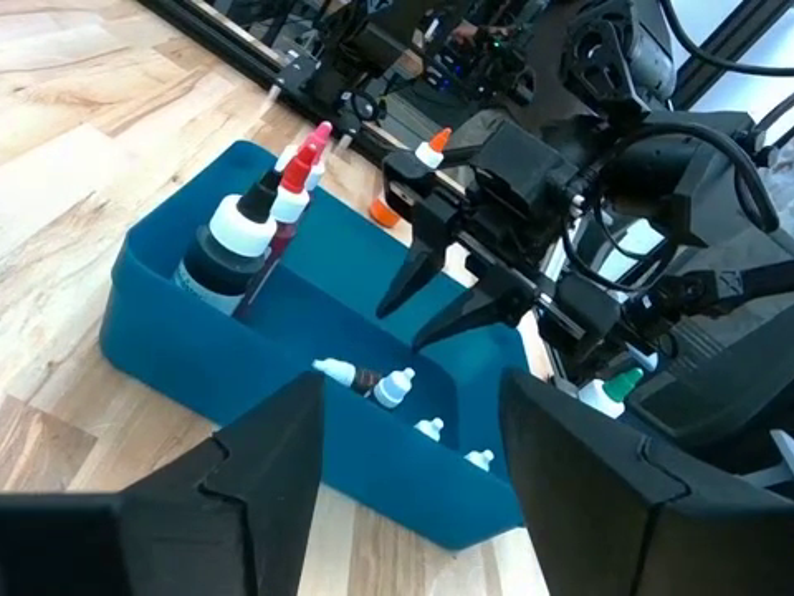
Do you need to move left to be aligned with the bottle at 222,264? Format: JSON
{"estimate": true}
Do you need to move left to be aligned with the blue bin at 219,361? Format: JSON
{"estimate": true}
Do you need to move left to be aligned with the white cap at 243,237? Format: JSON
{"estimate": true}
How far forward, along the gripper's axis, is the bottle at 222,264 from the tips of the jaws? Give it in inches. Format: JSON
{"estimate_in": 5.3}
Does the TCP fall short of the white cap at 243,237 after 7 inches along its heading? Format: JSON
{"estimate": false}
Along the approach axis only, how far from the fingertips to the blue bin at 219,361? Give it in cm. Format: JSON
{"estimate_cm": 12.7}
